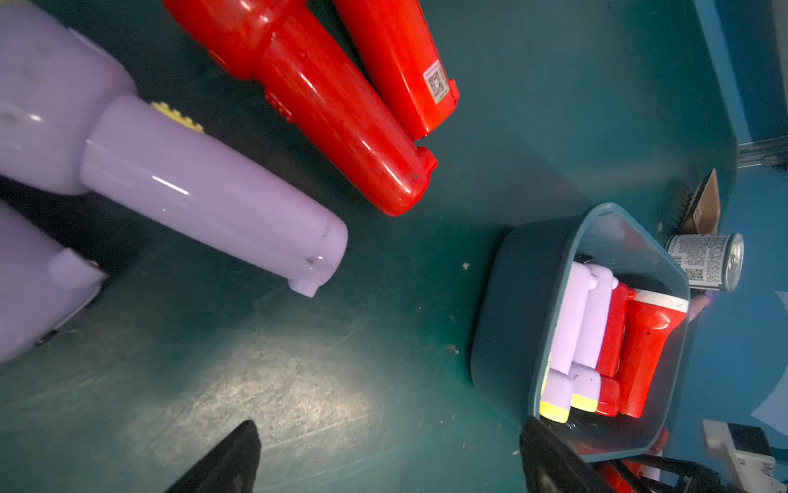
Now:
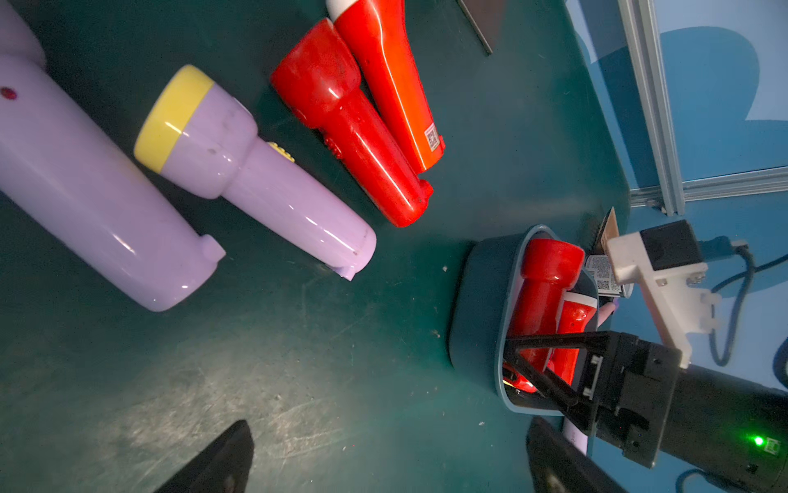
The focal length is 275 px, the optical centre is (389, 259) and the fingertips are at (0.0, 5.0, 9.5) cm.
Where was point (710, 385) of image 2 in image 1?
out of view
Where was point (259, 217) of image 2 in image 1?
[152, 215]
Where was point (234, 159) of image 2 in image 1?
[59, 128]
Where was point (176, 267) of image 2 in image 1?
[9, 301]
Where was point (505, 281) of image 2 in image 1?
[550, 282]
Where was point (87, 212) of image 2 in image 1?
out of view
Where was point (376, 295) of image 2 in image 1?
[366, 307]
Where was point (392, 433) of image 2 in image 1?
[394, 472]
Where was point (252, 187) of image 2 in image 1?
[116, 172]
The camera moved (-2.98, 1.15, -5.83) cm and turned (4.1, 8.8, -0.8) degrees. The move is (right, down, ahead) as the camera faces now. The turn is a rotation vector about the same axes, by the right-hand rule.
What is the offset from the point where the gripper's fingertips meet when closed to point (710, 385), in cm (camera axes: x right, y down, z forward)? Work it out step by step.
Match in image 1: out of view, so can't triangulate
Depth ≈ 16.2 cm
Right of the camera ≈ 19.0 cm
Down from the camera ≈ 6.9 cm
Offset = (right, down, depth) - fingertips = (19.0, 6.9, 16.2) - (0.0, 5.0, 9.5) = (19.0, 1.9, 6.7) cm
Between the fingers? no
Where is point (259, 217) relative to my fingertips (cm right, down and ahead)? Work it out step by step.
Match in image 1: (152, 215)
Lens distortion: small
With the camera's turn undone = (152, 215) rotated by (-4.1, -8.8, 0.8) degrees = (70, 225)
Shift in x = 70 - 259 = -189 px
Pixels from centre = 70 - 389 = -319 px
Depth = (focal length × move right - pixels from centre × move ahead) / shift = (275 × (-2.98) - (-319) × (-5.83)) / (-189) = (-819.5 - 1859.77) / (-189) = -2679.27 / (-189) = 14.2 cm
Right of the camera = (x - centre x) × depth / focal length = (259 - 389) × 14.2 / 275 = -6.7 cm
Down from the camera = (y - centre y) × depth / focal length = (217 - 259) × 14.2 / 275 = -2.2 cm
Offset = (right, down, depth) - fingertips = (-6.7, -2.2, 14.2) - (0.0, 5.0, 9.5) = (-6.7, -7.2, 4.7) cm
Between the fingers? no
